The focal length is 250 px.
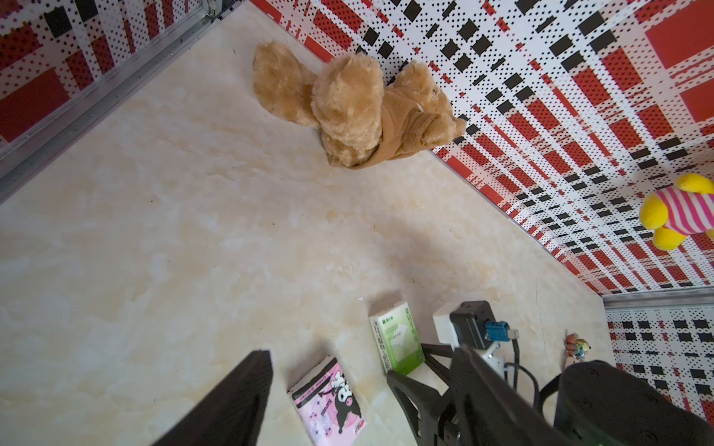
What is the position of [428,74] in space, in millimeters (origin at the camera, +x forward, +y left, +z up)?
(374, -103, 204)

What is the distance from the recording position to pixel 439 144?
0.322 meters

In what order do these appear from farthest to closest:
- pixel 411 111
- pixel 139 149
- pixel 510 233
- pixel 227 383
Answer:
pixel 510 233 > pixel 411 111 > pixel 139 149 > pixel 227 383

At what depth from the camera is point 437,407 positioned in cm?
23.4

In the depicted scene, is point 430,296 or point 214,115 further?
point 430,296

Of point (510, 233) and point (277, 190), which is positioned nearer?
point (277, 190)

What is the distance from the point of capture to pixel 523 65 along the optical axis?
1.286 feet

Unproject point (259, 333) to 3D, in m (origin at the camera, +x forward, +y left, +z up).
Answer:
(0.257, 0.103, -0.109)

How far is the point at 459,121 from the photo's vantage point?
390 mm

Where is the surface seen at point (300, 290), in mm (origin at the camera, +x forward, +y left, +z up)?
(293, 69, -76)

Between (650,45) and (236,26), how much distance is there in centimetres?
56.6

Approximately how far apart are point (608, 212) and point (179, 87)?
834mm

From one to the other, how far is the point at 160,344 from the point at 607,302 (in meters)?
1.126

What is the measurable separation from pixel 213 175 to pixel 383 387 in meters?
0.310

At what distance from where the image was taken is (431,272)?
41.3 centimetres

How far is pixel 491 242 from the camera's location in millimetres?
539

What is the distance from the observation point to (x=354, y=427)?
25.2 centimetres

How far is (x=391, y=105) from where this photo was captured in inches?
12.46

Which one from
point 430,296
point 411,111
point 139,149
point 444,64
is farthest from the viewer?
point 444,64

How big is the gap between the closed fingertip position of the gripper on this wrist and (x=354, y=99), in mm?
188

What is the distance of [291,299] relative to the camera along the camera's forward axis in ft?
0.934

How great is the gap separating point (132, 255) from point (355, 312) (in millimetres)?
235

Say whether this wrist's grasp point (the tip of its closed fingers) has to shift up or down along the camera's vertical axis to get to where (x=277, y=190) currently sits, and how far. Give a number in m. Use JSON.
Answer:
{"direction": "up", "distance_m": 0.086}

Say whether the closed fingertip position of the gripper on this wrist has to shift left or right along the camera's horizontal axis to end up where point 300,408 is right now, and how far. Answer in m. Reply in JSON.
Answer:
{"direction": "left", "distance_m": 0.057}

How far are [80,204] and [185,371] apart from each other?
16.4 centimetres

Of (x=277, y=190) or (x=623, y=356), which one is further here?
(x=623, y=356)

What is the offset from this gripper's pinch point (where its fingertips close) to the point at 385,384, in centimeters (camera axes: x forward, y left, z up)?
(21.6, -3.2, -14.1)
